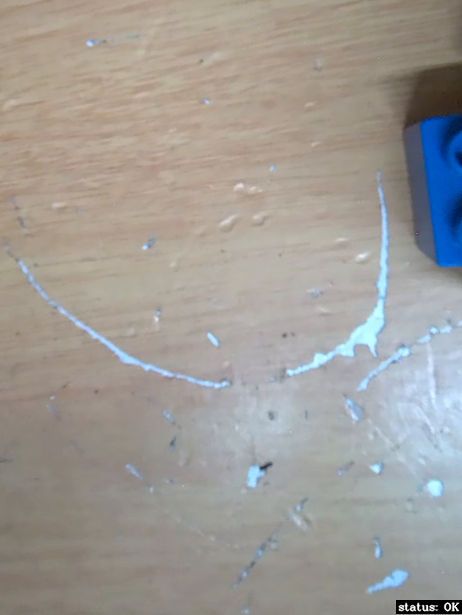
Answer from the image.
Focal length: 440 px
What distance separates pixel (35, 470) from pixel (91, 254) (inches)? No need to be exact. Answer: 3
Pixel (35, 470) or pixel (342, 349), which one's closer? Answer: pixel (342, 349)
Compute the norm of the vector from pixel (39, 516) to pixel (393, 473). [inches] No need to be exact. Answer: 4
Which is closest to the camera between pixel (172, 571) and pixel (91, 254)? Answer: pixel (91, 254)
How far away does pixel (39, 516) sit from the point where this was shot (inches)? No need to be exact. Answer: 6
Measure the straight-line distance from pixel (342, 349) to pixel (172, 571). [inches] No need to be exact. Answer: 3
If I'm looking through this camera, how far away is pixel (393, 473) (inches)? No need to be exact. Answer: 5
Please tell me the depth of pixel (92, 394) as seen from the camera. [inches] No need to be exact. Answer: 5
